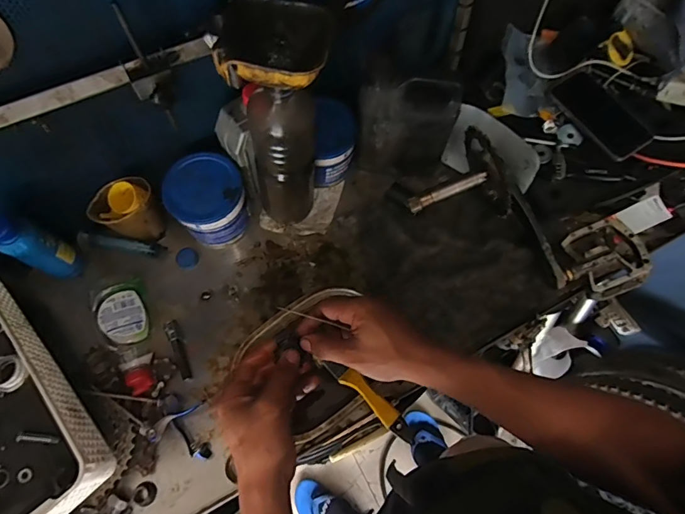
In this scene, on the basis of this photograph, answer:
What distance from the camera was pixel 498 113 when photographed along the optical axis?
0.66 m

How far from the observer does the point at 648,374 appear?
0.92m

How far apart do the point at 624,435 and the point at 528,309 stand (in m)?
0.26

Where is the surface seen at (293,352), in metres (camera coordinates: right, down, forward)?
(-0.051, 0.100, 0.448)

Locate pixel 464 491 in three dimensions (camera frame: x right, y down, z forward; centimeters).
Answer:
(12.2, 23.4, 42.8)

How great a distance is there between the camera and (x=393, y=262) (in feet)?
2.09

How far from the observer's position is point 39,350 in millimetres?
504

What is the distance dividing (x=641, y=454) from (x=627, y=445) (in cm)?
1.1

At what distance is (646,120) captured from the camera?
661 millimetres

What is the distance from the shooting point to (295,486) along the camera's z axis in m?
1.25

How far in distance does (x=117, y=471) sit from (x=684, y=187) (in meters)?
0.91

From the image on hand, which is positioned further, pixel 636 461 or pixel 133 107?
pixel 133 107

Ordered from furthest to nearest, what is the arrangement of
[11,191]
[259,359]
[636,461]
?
[11,191]
[259,359]
[636,461]

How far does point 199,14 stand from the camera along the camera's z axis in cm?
43.1

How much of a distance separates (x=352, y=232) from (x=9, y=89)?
1.411ft

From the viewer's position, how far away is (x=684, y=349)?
1.01 meters

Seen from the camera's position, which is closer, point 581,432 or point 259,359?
point 581,432

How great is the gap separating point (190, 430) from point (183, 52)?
0.45m

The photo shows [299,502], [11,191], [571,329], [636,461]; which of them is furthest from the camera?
[299,502]

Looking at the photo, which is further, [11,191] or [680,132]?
[680,132]

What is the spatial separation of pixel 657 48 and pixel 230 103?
0.67 m

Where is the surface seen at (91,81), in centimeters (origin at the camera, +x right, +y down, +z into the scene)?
(-25.0, -17.5, 42.6)

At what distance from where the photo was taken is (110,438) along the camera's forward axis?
0.52 meters
